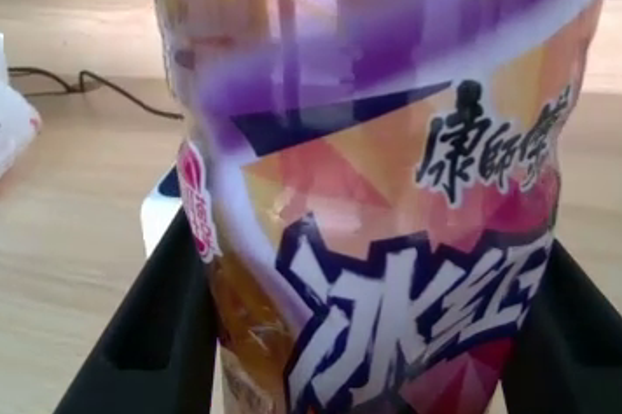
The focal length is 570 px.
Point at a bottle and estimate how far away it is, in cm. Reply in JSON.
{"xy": [378, 25], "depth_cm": 6.0}
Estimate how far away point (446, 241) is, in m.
0.074
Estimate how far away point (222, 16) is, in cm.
6.5
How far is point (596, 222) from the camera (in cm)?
38.4
